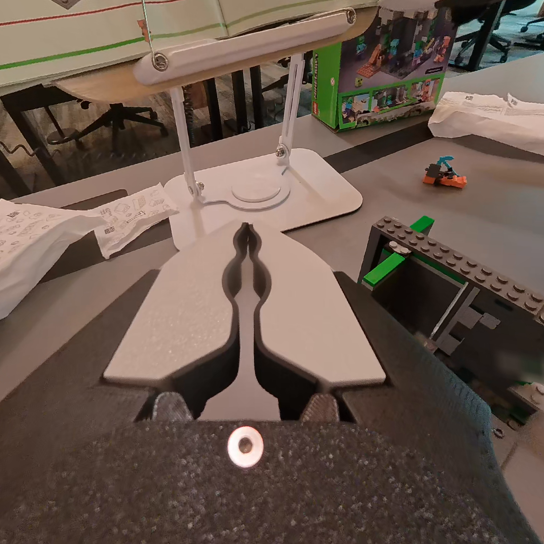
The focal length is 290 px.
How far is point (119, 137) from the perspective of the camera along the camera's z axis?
204.8 centimetres

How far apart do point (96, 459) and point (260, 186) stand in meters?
0.342

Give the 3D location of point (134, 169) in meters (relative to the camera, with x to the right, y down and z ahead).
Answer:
(-0.215, -0.160, 0.424)

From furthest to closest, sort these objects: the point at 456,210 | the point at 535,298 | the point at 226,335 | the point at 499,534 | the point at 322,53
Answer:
the point at 322,53
the point at 456,210
the point at 535,298
the point at 226,335
the point at 499,534

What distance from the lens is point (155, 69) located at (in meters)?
0.188

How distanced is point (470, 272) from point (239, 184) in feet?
0.875

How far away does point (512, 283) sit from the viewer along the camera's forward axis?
0.177 m

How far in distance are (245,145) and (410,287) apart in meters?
0.355

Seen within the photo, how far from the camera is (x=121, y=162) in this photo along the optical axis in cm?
181.0

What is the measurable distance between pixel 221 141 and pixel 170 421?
19.31 inches

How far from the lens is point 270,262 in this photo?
0.099 metres

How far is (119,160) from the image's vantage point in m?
1.838

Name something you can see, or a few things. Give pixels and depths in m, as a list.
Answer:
- white stand (317,194): 0.358 m
- green set box (389,85): 0.445 m

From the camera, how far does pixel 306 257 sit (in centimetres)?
10.3

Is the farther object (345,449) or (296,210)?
(296,210)

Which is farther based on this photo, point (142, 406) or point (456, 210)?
point (456, 210)

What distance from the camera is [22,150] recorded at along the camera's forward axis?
1.970m

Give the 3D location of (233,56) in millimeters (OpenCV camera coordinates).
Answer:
(-31, -172, 214)
